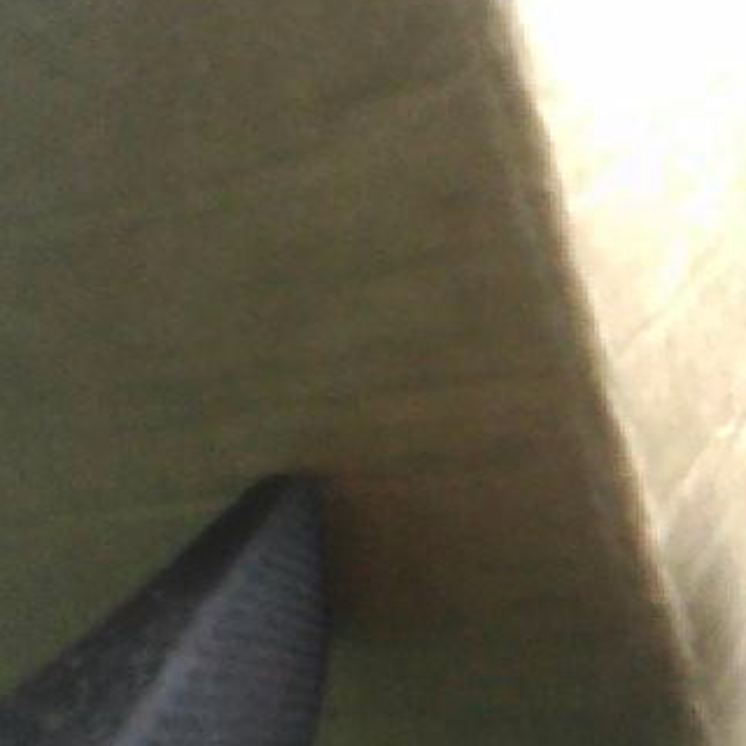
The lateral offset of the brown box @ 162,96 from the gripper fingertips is 4 cm left.
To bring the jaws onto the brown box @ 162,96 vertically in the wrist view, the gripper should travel 5 cm up.
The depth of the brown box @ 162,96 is 11 cm.
